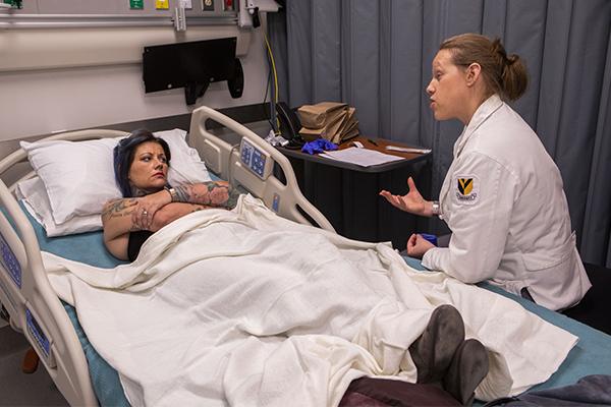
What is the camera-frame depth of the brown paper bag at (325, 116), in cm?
279.1
